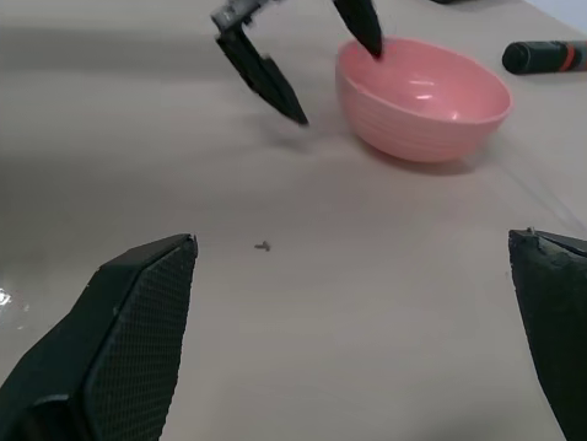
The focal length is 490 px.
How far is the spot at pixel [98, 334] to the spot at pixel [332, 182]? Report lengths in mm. The distance is about 270 mm.
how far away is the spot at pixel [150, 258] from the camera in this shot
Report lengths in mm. About 83 mm from the camera.
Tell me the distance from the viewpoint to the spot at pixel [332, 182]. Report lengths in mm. 327 mm.
